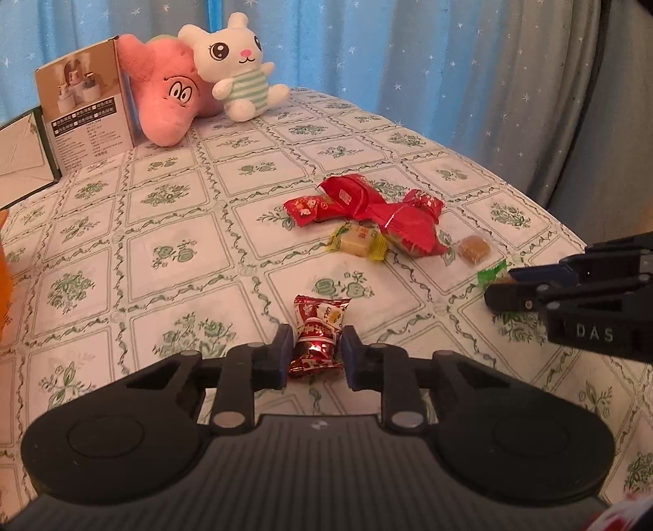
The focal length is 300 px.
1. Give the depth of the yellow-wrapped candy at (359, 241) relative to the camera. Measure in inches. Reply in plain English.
Measured from the camera, the yellow-wrapped candy at (359, 241) is 8.6 in away.
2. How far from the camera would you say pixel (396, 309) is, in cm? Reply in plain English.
Pixel (396, 309) is at a depth of 18.8 cm.
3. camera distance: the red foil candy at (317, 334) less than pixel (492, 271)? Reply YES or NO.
YES.
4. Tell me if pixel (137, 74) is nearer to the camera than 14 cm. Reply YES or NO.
NO.
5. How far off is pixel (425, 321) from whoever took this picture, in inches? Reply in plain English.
Pixel (425, 321) lies at roughly 7.1 in from the camera.
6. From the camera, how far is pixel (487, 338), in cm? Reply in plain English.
The depth of pixel (487, 338) is 17.0 cm.
